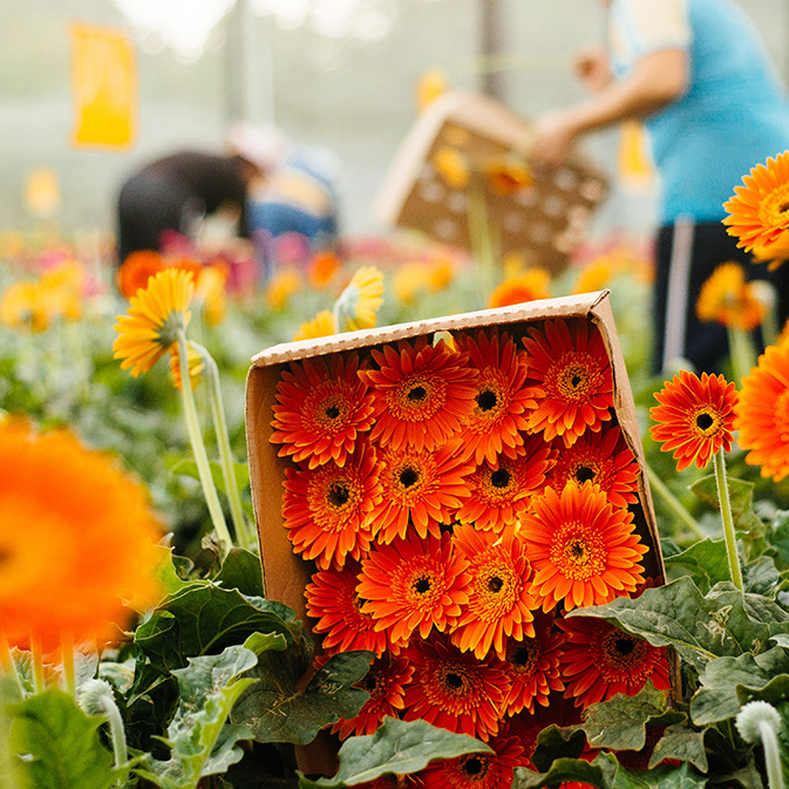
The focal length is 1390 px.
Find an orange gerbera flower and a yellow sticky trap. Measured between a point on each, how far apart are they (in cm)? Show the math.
Orange gerbera flower: at (8, 544), depth: about 59.1 cm
Yellow sticky trap: at (102, 87), depth: about 269.4 cm
Offset across the image: about 76.2 cm
Depth offset = 269.4 - 59.1 = 210.3 cm
Straight-line distance = sqrt(offset across the image^2 + depth offset^2) = sqrt(76.2^2 + 210.3^2) = 223.7 cm
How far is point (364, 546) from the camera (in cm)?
84.9
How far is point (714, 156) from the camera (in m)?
1.864
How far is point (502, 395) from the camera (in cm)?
85.2
